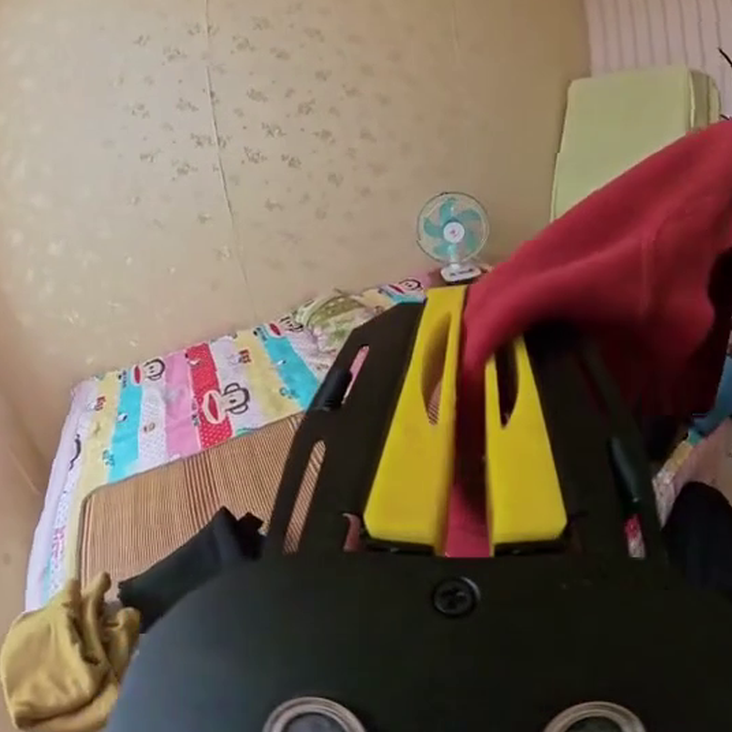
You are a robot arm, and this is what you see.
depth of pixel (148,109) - 4.5 ft
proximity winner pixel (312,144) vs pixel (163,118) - Pixel (163,118)
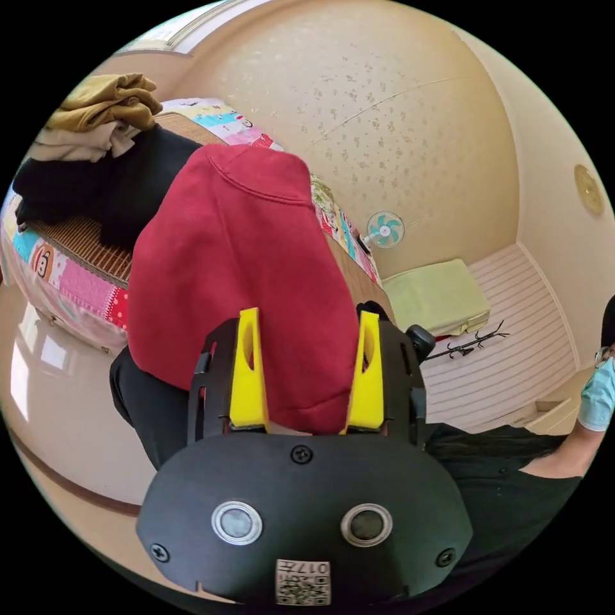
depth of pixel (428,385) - 6.8 ft
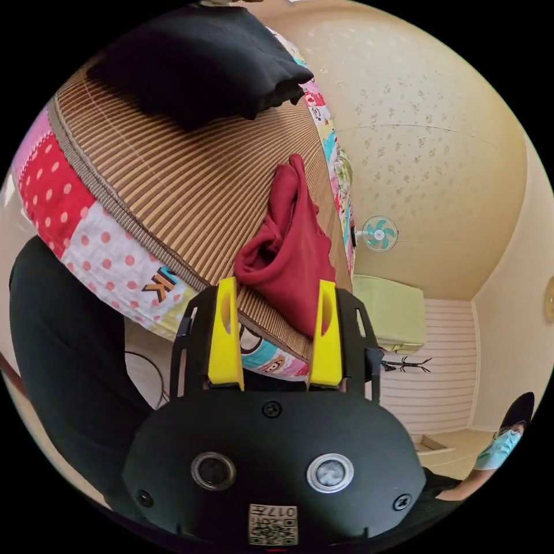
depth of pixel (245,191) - 0.8 ft
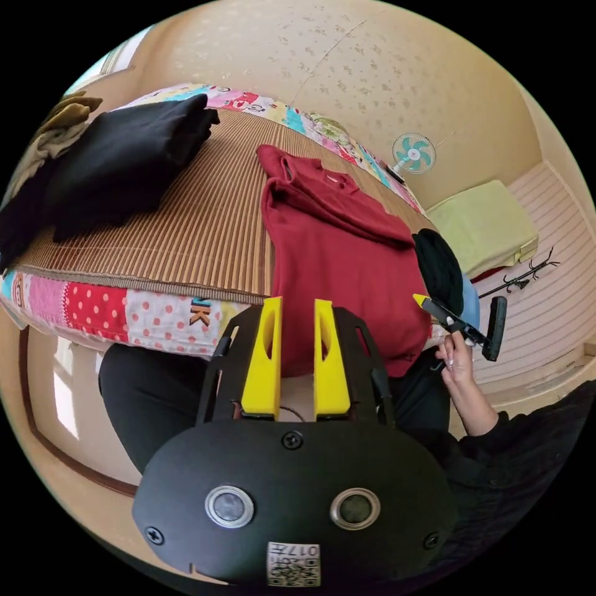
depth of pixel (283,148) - 1.5 ft
